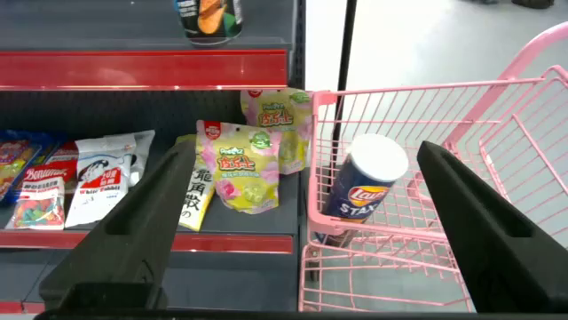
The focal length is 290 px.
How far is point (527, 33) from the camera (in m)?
2.42
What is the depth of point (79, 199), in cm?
66.6
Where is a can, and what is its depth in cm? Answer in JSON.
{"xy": [375, 164], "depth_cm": 34.2}
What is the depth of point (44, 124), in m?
0.82
